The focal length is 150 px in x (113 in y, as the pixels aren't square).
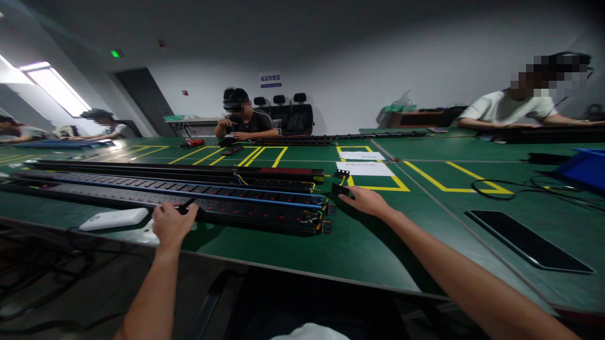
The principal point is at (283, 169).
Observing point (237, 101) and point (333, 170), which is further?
point (237, 101)

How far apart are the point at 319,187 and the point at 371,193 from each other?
0.570 feet

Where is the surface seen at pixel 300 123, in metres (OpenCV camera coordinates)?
(0.313, -1.127, 2.695)

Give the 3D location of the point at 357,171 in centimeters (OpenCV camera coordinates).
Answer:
(31.7, 1.0, 63.8)

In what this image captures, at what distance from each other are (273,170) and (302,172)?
11.8 centimetres

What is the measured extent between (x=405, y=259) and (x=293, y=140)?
92.8 cm

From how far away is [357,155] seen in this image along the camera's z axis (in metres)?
0.80

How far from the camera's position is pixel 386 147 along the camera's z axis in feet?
2.97

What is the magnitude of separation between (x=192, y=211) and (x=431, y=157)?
107.2 cm

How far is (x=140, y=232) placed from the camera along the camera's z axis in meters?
0.42

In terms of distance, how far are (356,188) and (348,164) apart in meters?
0.31

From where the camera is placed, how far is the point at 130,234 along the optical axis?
427mm

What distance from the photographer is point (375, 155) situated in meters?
0.80

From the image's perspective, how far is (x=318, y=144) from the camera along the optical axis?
1006mm

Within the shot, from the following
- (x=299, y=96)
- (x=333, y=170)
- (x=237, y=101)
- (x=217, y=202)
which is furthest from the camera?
(x=299, y=96)

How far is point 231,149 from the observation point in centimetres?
103.6

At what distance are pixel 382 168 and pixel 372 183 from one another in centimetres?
16.4

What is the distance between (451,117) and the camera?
66.18 inches

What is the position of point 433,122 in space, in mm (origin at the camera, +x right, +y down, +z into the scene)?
(1779, -757, 1755)

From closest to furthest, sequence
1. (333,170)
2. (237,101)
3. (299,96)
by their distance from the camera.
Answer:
1. (333,170)
2. (237,101)
3. (299,96)

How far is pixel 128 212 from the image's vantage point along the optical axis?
1.523ft

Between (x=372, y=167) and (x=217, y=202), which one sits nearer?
(x=217, y=202)
